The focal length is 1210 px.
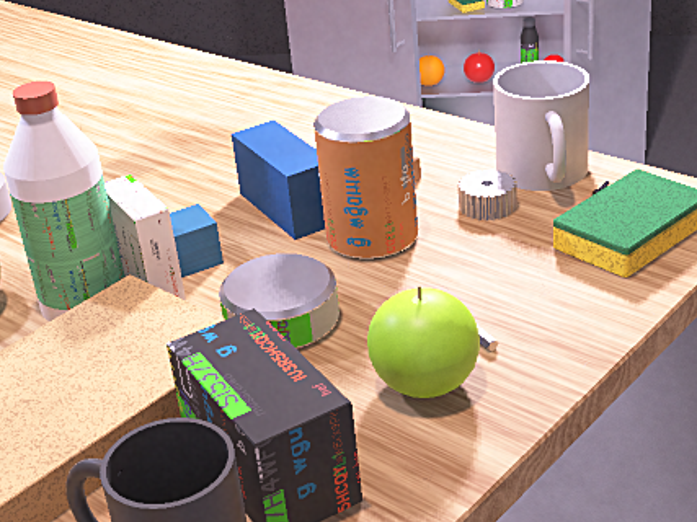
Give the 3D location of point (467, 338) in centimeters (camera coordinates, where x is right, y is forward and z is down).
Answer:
(7.5, 77.1, 4.9)

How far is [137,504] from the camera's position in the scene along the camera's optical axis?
592 millimetres

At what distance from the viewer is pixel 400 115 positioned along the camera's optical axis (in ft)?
3.00

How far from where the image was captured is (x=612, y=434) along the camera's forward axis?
2.13 metres

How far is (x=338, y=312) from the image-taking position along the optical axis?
88.2 cm

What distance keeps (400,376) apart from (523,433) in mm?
84

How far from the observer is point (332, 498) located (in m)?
0.71

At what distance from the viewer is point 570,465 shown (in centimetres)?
207.0

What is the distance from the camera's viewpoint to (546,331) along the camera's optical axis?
85.2cm

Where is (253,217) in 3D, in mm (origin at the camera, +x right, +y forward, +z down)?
(-80, 1027, -37)

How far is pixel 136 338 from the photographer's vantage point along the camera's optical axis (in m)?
0.83

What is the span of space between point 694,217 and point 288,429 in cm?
42.0

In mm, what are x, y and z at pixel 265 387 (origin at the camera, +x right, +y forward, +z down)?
(-48, 701, 73)

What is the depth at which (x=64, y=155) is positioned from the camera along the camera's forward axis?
0.85 meters
